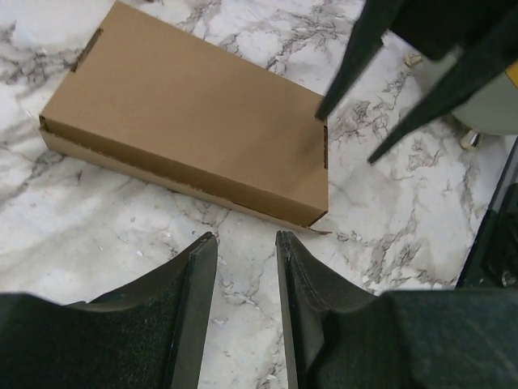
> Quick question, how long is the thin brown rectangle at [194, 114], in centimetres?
19.6 cm
